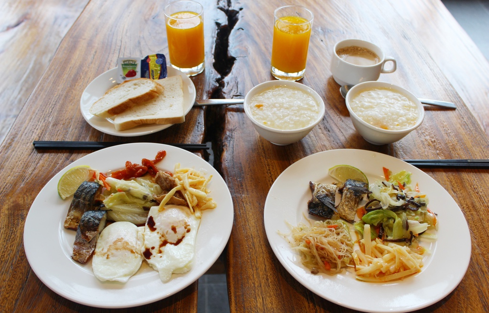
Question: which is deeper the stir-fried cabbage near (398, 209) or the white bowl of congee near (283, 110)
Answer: The farther one is the white bowl of congee.

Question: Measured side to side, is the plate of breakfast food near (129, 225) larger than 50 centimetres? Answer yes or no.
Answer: no

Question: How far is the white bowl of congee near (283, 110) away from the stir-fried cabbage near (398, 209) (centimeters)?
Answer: Best guess: 20.5 centimetres.

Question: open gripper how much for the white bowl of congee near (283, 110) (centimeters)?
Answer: Best guess: 11.3 centimetres.

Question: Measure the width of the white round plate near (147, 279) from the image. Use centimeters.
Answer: 23.3 centimetres wide.

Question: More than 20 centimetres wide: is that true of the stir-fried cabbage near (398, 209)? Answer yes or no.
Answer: no

